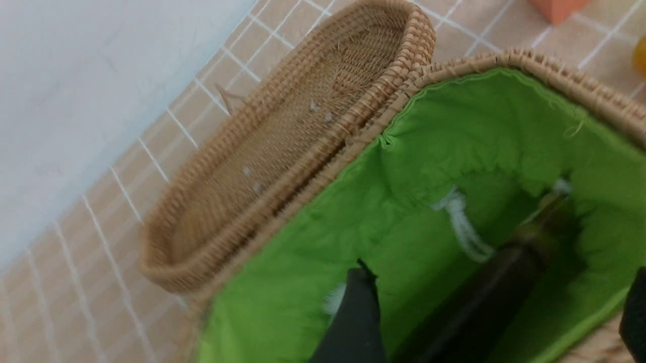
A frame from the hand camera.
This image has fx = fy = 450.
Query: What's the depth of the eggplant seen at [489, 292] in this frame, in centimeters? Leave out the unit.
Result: 23.5
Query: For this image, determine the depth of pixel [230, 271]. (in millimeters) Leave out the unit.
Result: 249
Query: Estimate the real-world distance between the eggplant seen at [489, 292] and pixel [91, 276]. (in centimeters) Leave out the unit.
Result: 38.7
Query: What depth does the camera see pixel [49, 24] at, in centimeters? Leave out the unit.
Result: 42.3
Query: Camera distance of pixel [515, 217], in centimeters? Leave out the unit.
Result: 27.5
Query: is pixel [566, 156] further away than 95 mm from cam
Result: Yes
